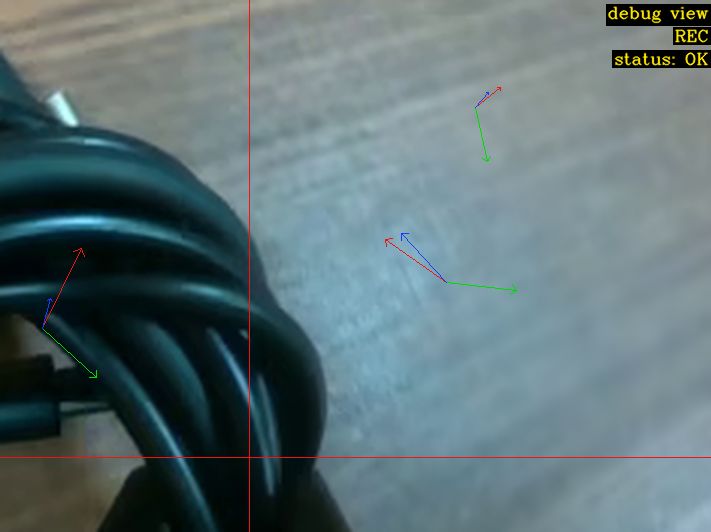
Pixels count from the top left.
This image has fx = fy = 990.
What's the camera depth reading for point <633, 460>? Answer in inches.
6 inches.
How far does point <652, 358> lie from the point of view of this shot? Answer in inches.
7 inches.
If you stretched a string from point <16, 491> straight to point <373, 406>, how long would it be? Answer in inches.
2 inches.
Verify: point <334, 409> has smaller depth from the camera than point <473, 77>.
Yes.
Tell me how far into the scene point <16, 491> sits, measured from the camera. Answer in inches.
4 inches.
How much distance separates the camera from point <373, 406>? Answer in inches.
5 inches.
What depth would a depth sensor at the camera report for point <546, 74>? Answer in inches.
7 inches.
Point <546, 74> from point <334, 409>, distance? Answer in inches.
3 inches.
